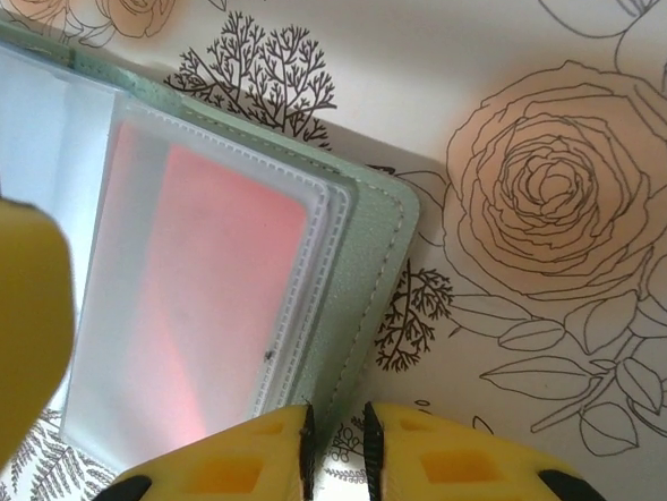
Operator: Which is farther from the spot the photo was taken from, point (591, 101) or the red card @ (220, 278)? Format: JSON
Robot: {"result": "red card @ (220, 278)"}
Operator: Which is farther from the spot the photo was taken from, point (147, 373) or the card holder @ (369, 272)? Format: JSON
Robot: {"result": "point (147, 373)"}
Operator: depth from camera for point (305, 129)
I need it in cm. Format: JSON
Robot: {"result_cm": 9.2}
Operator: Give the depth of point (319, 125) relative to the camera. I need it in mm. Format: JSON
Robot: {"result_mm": 91}
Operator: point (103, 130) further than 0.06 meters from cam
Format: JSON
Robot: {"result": true}
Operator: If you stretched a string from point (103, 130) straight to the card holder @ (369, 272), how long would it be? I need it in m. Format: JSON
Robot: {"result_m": 0.073}
